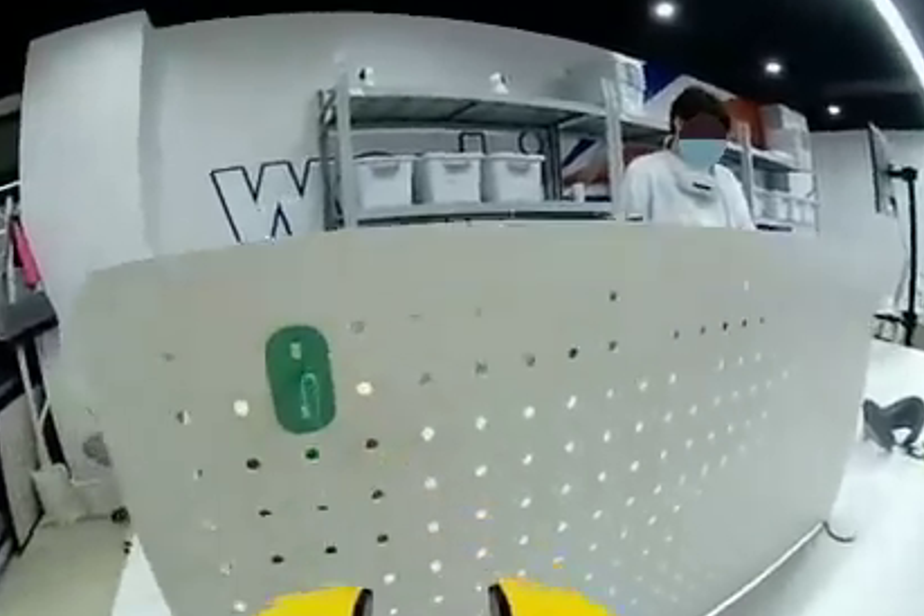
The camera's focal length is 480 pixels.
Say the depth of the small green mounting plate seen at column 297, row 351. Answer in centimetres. 18.3cm, roughly.
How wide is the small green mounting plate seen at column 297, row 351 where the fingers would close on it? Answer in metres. Looks like 0.027m.
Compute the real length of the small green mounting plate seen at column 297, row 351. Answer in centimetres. Approximately 4.5cm.
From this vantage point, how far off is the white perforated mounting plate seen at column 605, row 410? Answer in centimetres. Roughly 24.2cm from the viewpoint.
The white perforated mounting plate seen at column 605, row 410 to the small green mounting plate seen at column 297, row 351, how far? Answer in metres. Somewhere around 0.162m.
